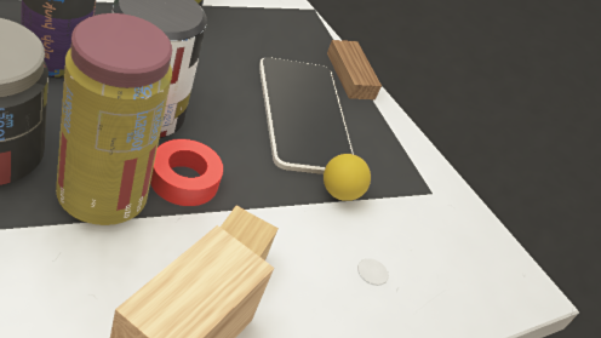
### Based on this photo, what's the distance between the block located at x=185, y=316 and point x=301, y=12? Reply in plain English.
Close to 0.495 m.

### Estimate the distance that separates point x=527, y=258 and point x=96, y=119. Reply in plain English.
Just about 0.391 m.

### Distance to point x=527, y=258 exceeds distance to point x=138, y=34 by how much? Reply in plain English.
About 0.180 m.

